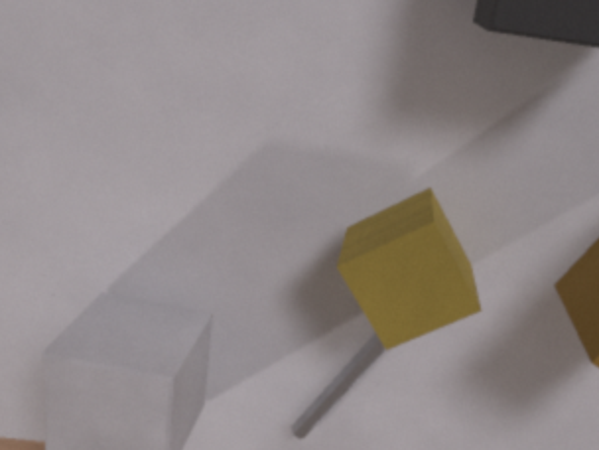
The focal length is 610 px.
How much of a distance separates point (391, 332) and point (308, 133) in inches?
3.23

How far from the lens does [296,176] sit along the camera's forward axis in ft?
0.801

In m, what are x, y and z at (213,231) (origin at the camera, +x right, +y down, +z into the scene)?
(-0.036, 0.003, 0.259)

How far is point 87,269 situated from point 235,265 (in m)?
0.067

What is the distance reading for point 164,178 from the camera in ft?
0.834

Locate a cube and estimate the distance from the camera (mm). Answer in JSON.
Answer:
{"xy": [408, 271], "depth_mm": 210}

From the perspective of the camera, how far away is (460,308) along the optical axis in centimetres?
21.2

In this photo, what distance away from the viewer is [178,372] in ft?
0.766

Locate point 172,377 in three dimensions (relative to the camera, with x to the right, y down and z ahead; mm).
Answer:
(-47, 56, 229)

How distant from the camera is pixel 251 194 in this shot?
25.0 centimetres

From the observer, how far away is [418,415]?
27.6 cm

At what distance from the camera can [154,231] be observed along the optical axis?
0.264 meters

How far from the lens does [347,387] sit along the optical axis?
0.879 feet
